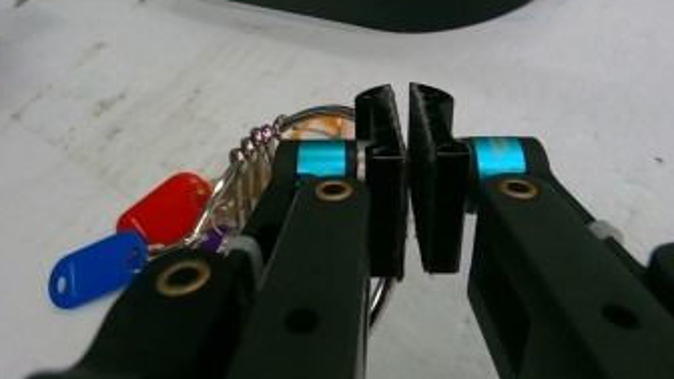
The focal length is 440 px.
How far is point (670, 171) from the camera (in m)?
0.140
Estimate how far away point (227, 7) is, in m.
0.290
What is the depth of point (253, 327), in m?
0.049
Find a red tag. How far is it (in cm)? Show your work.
Location: (161, 201)
Opposite edges: (142, 234), (208, 182)
Size in the image = sqrt((208 - 142)^2 + (234 - 182)^2) = 84 px
Real size ≈ 3.2 cm
Distance = focal length * real size / size in the image = 440 * 3.2 / 84 = 16.8 cm
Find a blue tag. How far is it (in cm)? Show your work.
Location: (95, 267)
Opposite edges: (49, 292), (148, 247)
Size in the image = sqrt((148 - 49)^2 + (292 - 247)^2) = 109 px
Real size ≈ 4.5 cm
Distance = focal length * real size / size in the image = 440 * 4.5 / 109 = 18.2 cm
